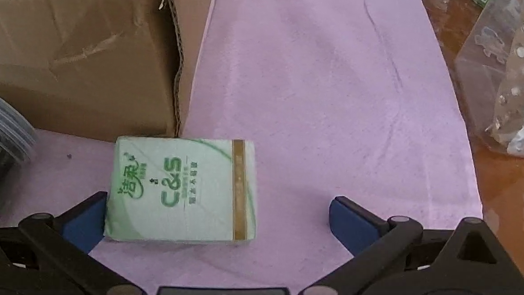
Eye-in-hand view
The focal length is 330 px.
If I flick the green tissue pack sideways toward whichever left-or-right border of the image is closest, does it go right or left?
left
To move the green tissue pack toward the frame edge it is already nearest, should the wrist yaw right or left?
right
